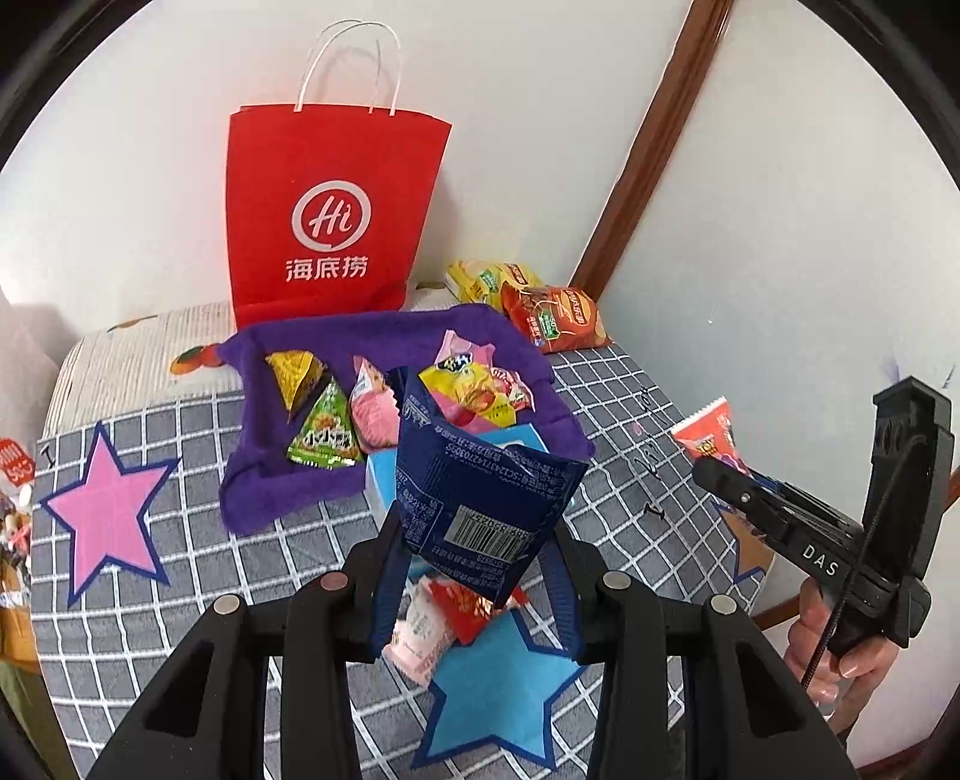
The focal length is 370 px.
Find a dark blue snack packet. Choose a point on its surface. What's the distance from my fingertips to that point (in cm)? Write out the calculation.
Where the fingertips would meet: at (472, 512), depth: about 13.1 cm
Dark blue snack packet: at (481, 507), depth: about 9.2 cm
Forward = object depth - fingertip depth = 9.2 - 13.1 = -3.9 cm
Right of the fingertips: about 0.2 cm
Down from the fingertips: about -1.1 cm
Distance = sqrt(forward^2 + right^2 + down^2) = sqrt((-3.9)^2 + 0.2^2 + (-1.1)^2) = 4.1 cm
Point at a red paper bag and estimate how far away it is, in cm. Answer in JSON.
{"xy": [328, 188], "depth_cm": 29.2}
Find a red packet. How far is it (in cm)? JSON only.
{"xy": [468, 613], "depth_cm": 25.0}
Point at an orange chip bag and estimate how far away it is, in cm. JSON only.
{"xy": [558, 318], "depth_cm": 52.1}
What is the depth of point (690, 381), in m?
0.647
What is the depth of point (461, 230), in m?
0.552
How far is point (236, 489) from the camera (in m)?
0.237
